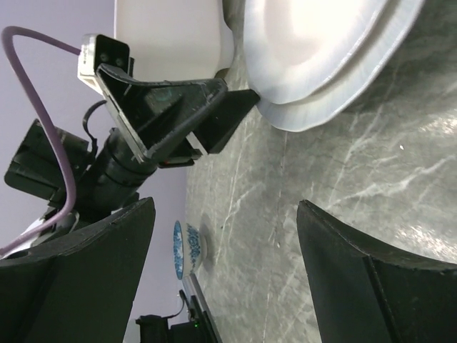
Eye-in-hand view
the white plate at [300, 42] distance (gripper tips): 15 cm
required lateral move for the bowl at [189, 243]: left
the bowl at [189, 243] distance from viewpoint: 54 cm
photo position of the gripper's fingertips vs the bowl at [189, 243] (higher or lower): higher
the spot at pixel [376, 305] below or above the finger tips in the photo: below
